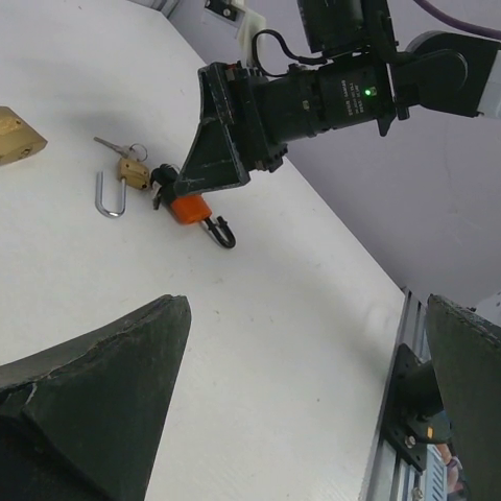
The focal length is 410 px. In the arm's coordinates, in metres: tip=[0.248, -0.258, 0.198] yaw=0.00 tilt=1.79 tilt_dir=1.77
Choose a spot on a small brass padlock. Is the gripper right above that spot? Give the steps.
Small brass padlock: pixel (135, 172)
Where the gripper would land: (84, 486)
Gap right in the image ≈ -0.088 m (measured parallel to the ground, though from here the point appears right of the landing spot)
Gap up in the image ≈ 0.261 m
Image right, in the arm's axes = (cos(yaw), sin(yaw)) = (cos(0.00), sin(0.00)) = (1.000, 0.000)
Image up, in the arm's axes = (-sin(yaw), cos(yaw)) = (0.000, 1.000)
Move = gap right × image right + gap up × image up = -0.088 × (1.000, 0.000) + 0.261 × (0.000, 1.000) = (-0.088, 0.261) m
Goal = tip + move = (0.248, -0.258) + (-0.088, 0.261) = (0.160, 0.003) m
Length of the move = √((-0.088)² + 0.261²) = 0.275 m
Lined up (within 0.02 m)? 0.275 ≥ 0.02, so no
